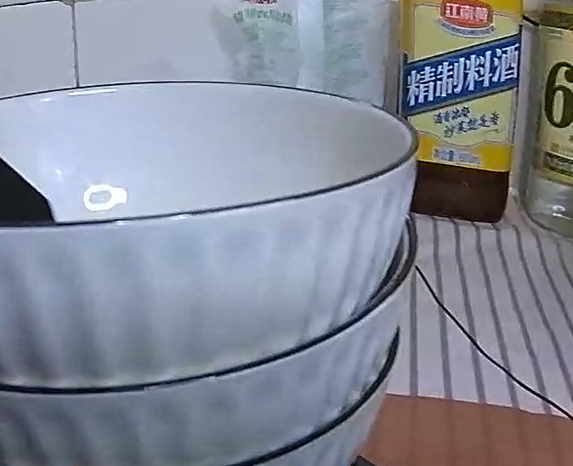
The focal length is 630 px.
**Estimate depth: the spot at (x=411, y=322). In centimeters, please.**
~26.1 centimeters.

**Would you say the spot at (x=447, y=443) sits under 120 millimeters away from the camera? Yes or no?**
No.

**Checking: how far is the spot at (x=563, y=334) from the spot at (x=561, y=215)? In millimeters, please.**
~139 millimeters.

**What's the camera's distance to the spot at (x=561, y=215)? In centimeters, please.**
~37.7 centimeters.

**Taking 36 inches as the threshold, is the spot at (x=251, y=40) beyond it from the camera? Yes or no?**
No.

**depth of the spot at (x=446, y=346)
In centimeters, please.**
~24.5 centimeters.

